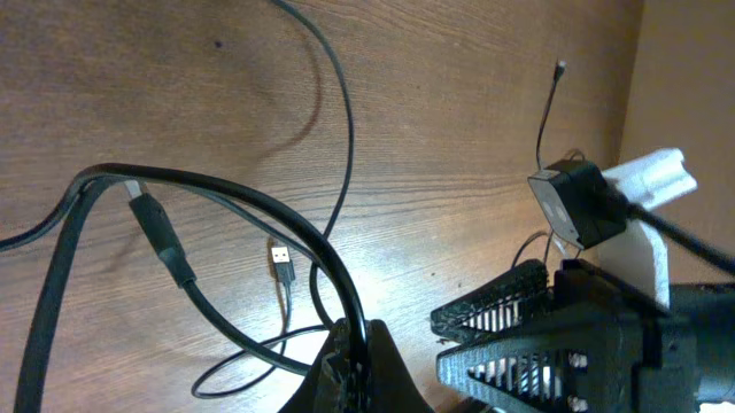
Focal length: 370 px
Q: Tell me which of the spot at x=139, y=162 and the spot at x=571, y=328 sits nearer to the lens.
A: The spot at x=571, y=328.
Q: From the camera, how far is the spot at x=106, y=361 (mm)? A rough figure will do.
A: 219 millimeters.
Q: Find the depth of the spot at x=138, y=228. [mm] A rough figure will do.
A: 219 millimeters.
